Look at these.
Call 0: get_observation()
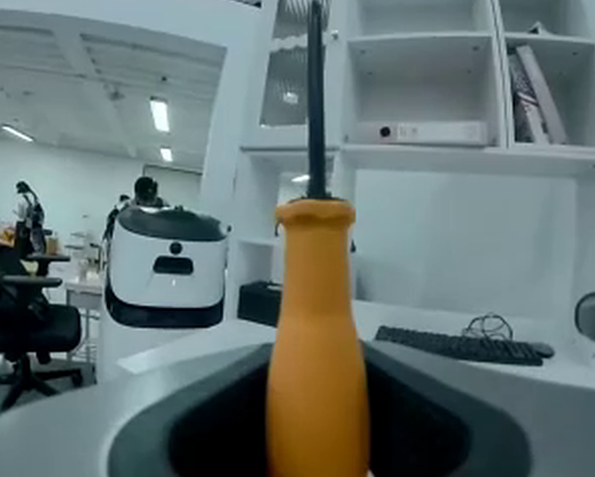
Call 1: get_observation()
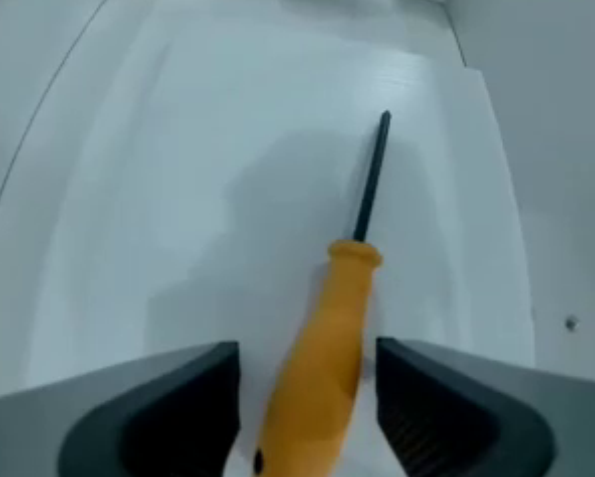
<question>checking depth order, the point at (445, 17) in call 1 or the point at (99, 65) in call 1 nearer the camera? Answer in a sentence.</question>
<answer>Of the point at (445, 17) in call 1 and the point at (99, 65) in call 1, the shallower in depth is the point at (99, 65) in call 1.</answer>
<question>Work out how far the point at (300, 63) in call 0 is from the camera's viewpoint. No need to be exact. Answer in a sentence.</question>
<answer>The distance from the camera to the point at (300, 63) in call 0 comes out to 78 centimeters.</answer>
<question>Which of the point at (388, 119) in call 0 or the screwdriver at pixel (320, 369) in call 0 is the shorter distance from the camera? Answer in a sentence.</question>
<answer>Comparing the point at (388, 119) in call 0 and the screwdriver at pixel (320, 369) in call 0, the smaller distance from the camera belongs to the screwdriver at pixel (320, 369) in call 0.</answer>
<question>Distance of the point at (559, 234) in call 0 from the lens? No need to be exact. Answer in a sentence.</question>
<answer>Judging by eye, the point at (559, 234) in call 0 is 82 centimeters from the camera.</answer>
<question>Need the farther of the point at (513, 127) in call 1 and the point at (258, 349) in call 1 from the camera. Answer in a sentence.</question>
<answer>Of the point at (513, 127) in call 1 and the point at (258, 349) in call 1, the one with the larger depth is the point at (513, 127) in call 1.</answer>
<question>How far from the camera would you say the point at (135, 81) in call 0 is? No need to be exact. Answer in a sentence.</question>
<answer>In camera coordinates, the point at (135, 81) in call 0 has a depth of 298 centimeters.</answer>
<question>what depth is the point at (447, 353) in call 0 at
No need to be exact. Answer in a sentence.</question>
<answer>The z-distance from the camera to the point at (447, 353) in call 0 is 70 centimeters.</answer>
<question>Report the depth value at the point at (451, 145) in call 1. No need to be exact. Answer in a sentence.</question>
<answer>The point at (451, 145) in call 1 lies at roughly 16 centimeters from the camera.</answer>
